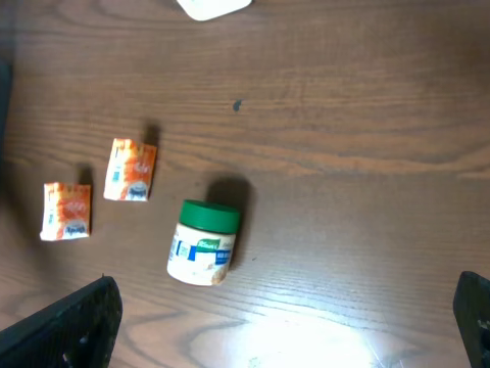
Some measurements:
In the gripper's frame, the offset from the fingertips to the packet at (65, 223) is 11.2 in left, 6.1 in down and 11.6 in forward.
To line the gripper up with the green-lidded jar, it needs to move 3.1 in left.
